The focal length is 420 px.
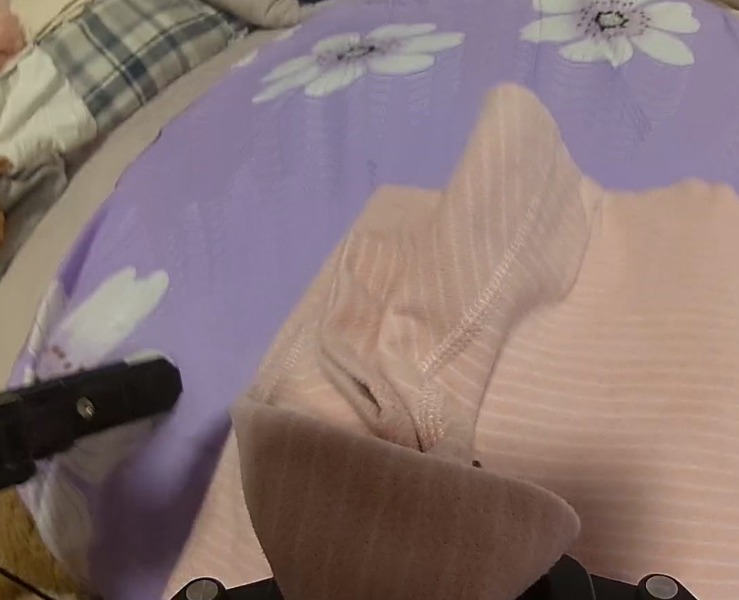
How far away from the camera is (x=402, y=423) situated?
0.109 meters

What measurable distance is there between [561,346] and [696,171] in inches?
8.72

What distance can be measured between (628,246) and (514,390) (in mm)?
78

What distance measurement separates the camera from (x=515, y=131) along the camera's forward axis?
126 mm

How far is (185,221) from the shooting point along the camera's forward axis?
30.2 centimetres

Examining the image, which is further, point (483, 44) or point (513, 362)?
point (483, 44)

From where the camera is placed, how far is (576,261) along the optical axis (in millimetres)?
133

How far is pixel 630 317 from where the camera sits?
119 mm

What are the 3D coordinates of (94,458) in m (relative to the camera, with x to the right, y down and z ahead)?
(-0.154, 0.077, 0.183)

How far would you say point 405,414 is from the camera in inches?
4.36

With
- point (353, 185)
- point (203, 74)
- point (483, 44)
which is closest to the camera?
point (353, 185)

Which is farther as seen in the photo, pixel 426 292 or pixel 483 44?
pixel 483 44

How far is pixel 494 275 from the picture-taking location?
0.392ft

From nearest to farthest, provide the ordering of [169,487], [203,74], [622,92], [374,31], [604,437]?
[604,437], [169,487], [622,92], [374,31], [203,74]

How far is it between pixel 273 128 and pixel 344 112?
0.068 metres

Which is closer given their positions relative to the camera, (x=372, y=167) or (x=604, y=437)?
(x=604, y=437)

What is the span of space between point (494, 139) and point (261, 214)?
0.189 m

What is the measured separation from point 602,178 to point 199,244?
0.876ft

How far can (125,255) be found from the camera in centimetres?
29.9

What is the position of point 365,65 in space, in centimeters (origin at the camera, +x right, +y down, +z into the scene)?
(-1.4, -27.1, 43.1)

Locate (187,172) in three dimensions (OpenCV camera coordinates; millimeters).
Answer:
(-172, -124, 360)

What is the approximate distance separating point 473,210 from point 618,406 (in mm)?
73

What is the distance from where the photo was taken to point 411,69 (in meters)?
0.396
